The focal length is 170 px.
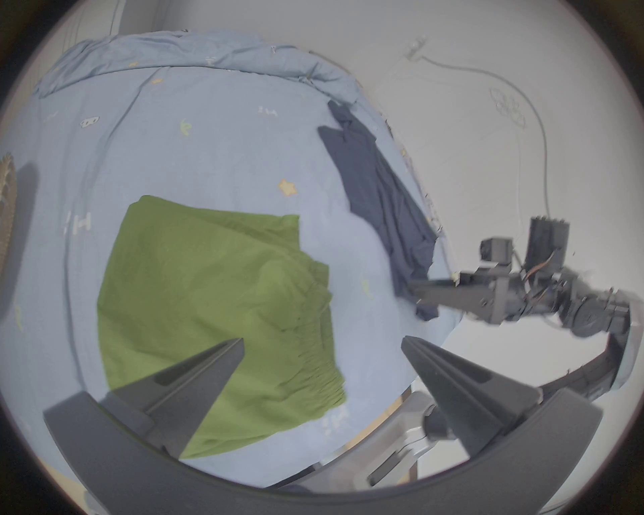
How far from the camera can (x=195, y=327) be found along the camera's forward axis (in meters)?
0.160

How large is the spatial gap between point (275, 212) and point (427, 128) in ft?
2.895

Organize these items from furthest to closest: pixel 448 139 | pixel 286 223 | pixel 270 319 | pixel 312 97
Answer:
1. pixel 448 139
2. pixel 312 97
3. pixel 286 223
4. pixel 270 319

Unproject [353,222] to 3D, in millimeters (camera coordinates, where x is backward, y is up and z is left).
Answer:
(-368, 76, -66)

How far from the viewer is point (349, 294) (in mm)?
303

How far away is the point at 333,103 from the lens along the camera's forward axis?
0.505m

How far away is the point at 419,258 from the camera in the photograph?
1.448 ft

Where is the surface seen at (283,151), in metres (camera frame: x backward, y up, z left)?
(-0.321, 0.220, 0.081)

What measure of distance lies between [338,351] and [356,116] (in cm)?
84.8

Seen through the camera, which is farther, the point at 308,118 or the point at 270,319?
the point at 308,118

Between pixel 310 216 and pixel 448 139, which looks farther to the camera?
pixel 448 139

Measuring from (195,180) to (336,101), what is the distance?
69.0cm

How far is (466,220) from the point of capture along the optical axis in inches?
22.51

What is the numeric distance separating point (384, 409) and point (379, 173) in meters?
0.617

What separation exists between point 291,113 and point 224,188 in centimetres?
32.8

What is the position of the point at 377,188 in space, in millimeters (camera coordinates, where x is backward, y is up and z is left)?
(-460, 197, -155)

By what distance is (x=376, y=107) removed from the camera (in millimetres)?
837

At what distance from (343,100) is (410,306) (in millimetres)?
809

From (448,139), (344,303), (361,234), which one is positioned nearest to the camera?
(344,303)

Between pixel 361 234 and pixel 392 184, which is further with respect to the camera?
pixel 392 184

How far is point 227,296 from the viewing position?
18.5cm

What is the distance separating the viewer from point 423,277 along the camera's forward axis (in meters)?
0.415

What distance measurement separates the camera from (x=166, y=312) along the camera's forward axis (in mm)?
148
